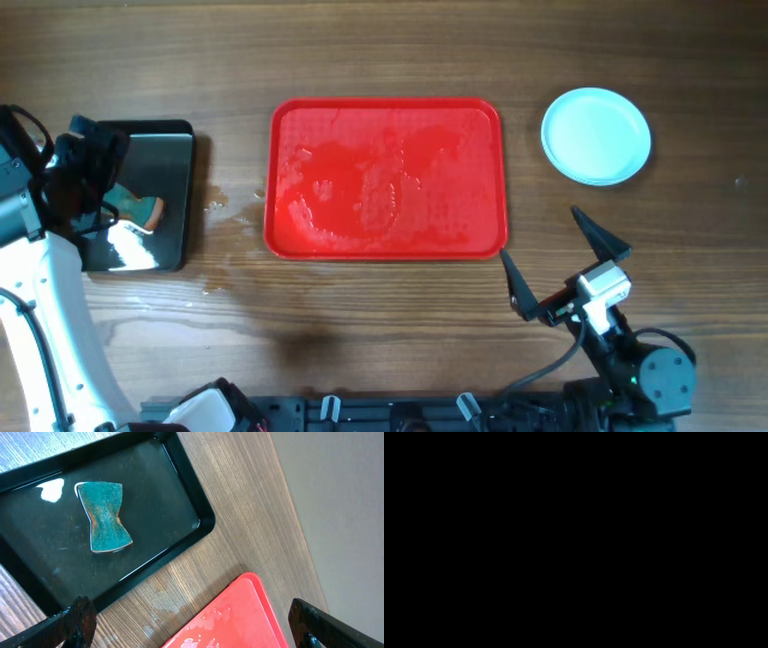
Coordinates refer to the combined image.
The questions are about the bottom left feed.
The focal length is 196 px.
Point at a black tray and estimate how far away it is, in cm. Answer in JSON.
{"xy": [168, 504], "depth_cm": 33.2}
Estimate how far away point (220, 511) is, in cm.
39.0
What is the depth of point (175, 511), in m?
0.337
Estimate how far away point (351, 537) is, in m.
0.448
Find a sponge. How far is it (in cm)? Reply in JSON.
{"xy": [106, 517], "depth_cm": 25.6}
